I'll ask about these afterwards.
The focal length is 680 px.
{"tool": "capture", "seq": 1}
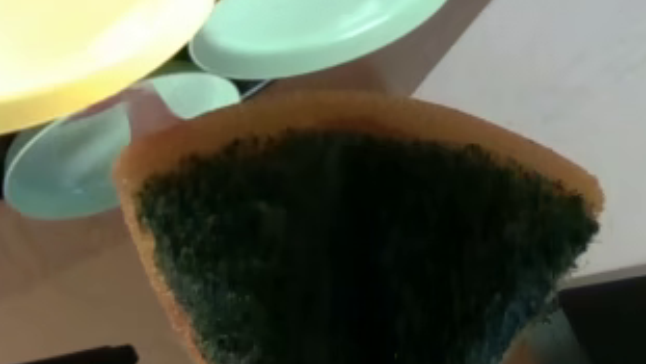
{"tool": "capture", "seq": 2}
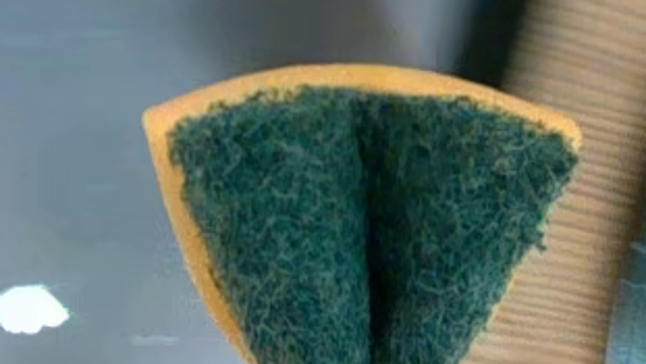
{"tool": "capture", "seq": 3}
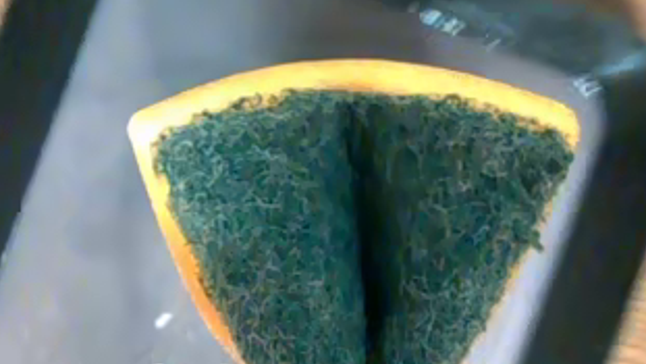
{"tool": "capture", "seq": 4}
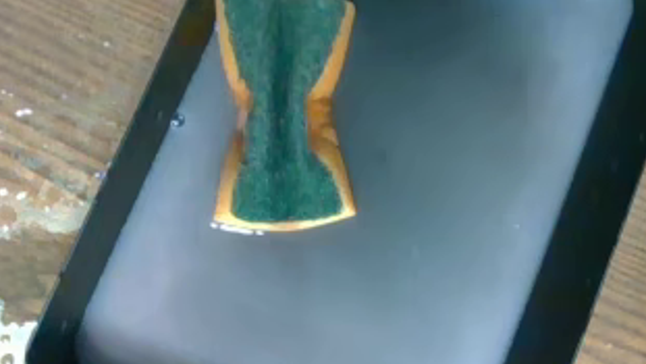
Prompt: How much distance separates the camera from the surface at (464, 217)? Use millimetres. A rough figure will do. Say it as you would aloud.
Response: two hundred ninety millimetres

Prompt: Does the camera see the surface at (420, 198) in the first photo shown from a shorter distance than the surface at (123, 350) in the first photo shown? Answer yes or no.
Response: yes

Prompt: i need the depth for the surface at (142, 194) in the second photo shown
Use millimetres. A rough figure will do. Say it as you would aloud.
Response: one hundred eighty-nine millimetres

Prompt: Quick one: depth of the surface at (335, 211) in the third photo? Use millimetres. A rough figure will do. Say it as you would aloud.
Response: eighty-six millimetres

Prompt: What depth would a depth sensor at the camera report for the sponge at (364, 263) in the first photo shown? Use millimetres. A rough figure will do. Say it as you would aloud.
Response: sixty-four millimetres

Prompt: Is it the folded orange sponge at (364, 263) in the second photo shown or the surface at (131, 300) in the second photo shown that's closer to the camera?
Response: the folded orange sponge at (364, 263) in the second photo shown

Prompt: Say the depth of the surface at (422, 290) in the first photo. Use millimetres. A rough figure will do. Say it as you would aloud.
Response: sixty-five millimetres

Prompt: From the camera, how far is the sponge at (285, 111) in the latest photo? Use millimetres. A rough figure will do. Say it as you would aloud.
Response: two hundred forty-nine millimetres

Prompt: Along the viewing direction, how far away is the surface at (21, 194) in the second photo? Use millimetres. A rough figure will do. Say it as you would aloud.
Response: one hundred eighty-three millimetres

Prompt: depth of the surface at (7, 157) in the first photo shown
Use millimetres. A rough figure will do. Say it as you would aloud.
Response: four hundred fifty-nine millimetres

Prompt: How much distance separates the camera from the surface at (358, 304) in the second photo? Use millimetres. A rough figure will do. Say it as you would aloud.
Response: seventy-five millimetres

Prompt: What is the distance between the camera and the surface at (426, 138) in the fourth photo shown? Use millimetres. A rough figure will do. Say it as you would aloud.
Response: two hundred eighty-nine millimetres

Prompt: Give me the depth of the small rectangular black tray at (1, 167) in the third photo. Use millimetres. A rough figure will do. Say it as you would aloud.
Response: one hundred ninety-one millimetres

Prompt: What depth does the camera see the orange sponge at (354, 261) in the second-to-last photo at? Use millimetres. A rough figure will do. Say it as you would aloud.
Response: eighty-five millimetres

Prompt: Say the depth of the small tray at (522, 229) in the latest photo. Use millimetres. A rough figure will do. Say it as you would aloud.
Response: two hundred ninety-four millimetres

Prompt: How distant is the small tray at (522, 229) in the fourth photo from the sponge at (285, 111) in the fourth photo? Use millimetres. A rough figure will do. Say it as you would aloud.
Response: one hundred twenty-one millimetres

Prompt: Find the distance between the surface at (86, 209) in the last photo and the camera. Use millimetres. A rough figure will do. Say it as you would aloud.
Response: two hundred sixty-eight millimetres

